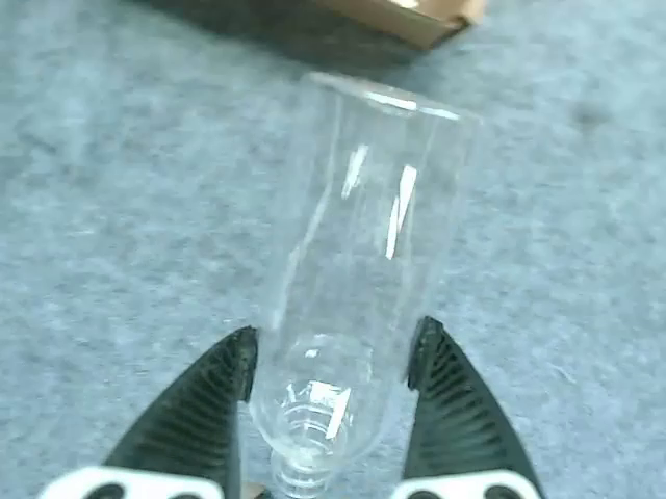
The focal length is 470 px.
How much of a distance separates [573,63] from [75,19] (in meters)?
0.202

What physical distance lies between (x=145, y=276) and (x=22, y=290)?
5.2cm

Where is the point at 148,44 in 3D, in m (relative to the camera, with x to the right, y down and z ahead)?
(-0.077, -0.082, 0.186)

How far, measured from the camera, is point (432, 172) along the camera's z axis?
20.1 cm

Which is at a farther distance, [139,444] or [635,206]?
[635,206]

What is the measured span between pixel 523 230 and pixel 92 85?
191mm

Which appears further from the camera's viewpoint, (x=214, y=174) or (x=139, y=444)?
(x=214, y=174)

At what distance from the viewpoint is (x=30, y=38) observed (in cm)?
18.3

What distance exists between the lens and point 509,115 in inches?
7.88

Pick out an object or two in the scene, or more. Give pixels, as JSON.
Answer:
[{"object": "clear held bottle", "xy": [364, 229]}]

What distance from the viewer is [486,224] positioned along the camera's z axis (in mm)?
209

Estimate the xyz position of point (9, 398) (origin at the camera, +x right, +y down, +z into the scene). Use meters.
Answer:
(-0.149, 0.066, 0.209)

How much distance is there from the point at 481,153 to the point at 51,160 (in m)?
0.179

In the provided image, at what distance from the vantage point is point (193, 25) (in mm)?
186

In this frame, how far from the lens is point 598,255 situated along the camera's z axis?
0.706ft

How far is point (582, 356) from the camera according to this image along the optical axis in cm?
22.5

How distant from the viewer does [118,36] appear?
0.185 m

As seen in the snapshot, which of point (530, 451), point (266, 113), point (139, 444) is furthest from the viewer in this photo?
point (530, 451)
